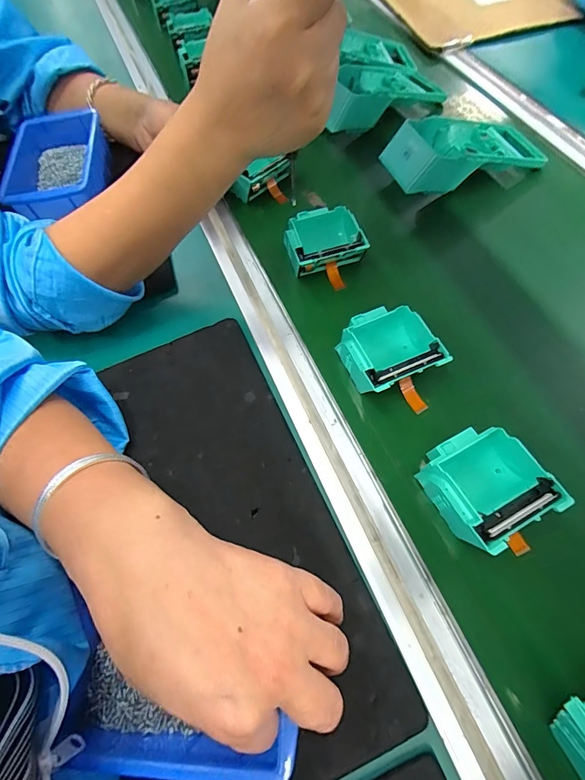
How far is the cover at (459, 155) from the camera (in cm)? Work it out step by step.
Endpoints: (386, 170), (522, 134)
Real size: about 16.7 cm
Size in the image = sqrt((522 - 386)^2 + (170 - 134)^2) = 141 px
Focal length: about 400 px
Depth = focal length * real size / size in the image = 400 * 16.7 / 141 = 47.4 cm
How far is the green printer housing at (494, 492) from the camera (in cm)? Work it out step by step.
Endpoints: (432, 448), (505, 551)
Real size: about 9.4 cm
Size in the image = sqrt((505 - 432)^2 + (551 - 448)^2) = 126 px
Depth = focal length * real size / size in the image = 400 * 9.4 / 126 = 29.8 cm
